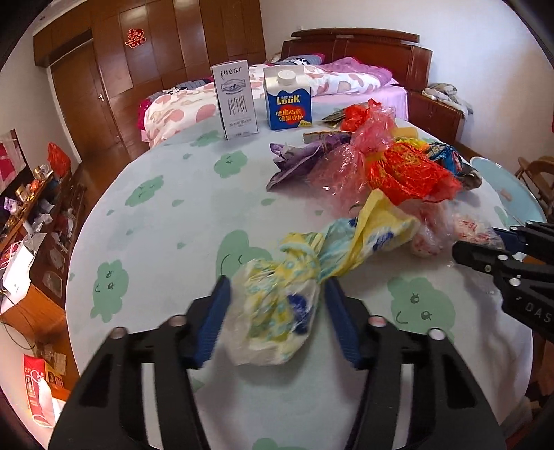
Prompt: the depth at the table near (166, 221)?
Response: 19.7 centimeters

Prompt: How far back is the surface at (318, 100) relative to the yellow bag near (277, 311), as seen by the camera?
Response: 90.7 centimeters

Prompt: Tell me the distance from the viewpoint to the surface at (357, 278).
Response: 13.6 centimeters

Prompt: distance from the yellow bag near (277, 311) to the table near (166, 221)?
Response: 15.7 centimeters

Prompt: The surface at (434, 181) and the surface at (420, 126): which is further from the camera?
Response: the surface at (420, 126)

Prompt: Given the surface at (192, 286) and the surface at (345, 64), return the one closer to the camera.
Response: the surface at (192, 286)

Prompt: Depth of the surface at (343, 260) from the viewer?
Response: 11.4 centimeters

